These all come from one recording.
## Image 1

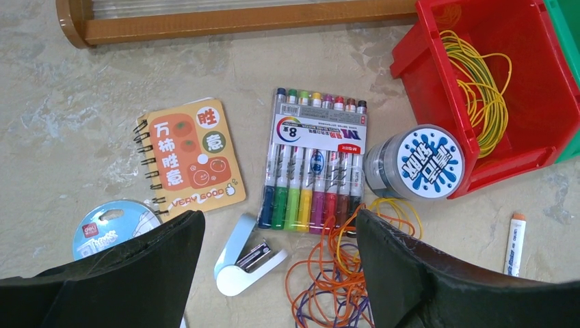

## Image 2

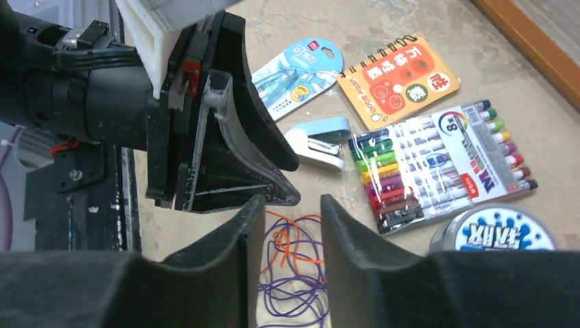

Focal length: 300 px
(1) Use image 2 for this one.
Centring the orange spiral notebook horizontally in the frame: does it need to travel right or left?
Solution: Left.
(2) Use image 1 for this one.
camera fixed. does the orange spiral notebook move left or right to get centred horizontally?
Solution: Right.
